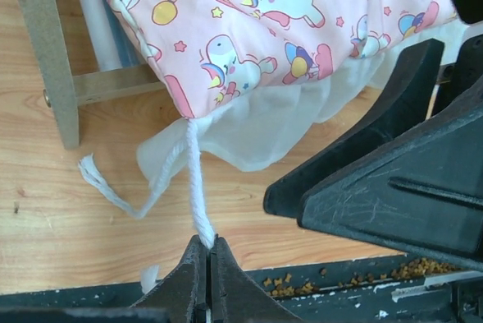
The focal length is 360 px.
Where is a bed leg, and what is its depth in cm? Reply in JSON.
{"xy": [38, 20], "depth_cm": 12.9}
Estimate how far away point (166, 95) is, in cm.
35.2
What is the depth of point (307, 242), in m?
0.41
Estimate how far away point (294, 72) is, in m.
0.23
